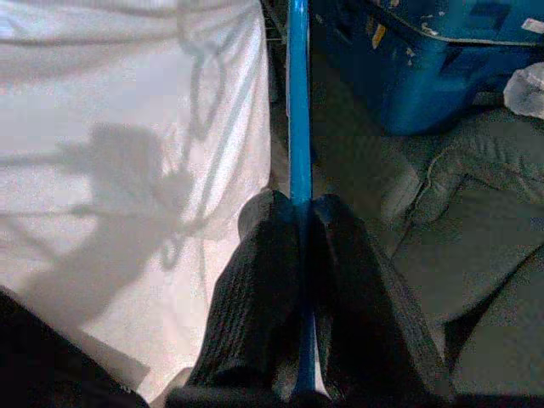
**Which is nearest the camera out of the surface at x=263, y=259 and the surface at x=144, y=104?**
the surface at x=263, y=259

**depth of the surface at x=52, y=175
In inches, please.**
8.6 inches

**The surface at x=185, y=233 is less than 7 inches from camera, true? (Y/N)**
N

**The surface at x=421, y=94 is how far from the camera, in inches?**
21.6 inches

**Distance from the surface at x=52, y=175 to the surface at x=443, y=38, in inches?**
20.0 inches

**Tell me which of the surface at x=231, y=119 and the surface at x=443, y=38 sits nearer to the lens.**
the surface at x=231, y=119

